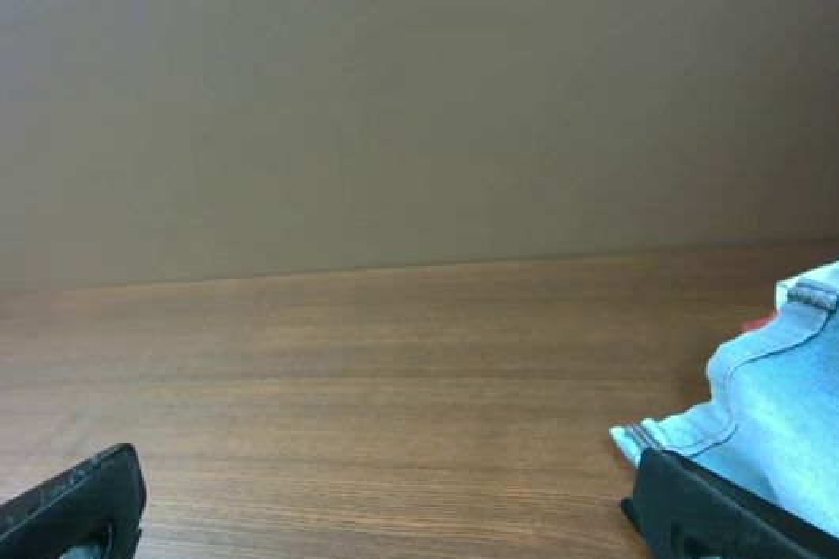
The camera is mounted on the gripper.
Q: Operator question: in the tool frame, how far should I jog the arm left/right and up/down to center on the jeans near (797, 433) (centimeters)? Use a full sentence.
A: Move the gripper 20.9 cm to the right and 11.3 cm down.
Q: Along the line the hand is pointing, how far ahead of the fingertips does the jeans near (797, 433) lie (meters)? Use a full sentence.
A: To be level with the jeans near (797, 433), the gripper must still advance 0.142 m.
